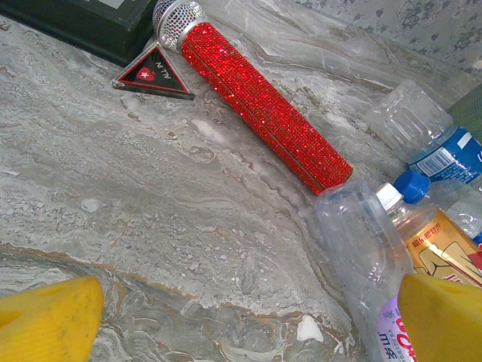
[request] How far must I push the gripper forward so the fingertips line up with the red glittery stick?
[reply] 19.0 cm ahead.
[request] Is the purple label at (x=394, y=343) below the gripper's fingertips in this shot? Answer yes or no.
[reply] Yes.
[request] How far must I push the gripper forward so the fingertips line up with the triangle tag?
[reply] 20.4 cm ahead.
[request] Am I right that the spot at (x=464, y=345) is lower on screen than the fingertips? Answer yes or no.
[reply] Yes.
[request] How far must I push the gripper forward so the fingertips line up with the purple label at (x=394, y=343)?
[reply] 5.7 cm ahead.
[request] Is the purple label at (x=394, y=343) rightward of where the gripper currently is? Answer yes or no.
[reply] Yes.
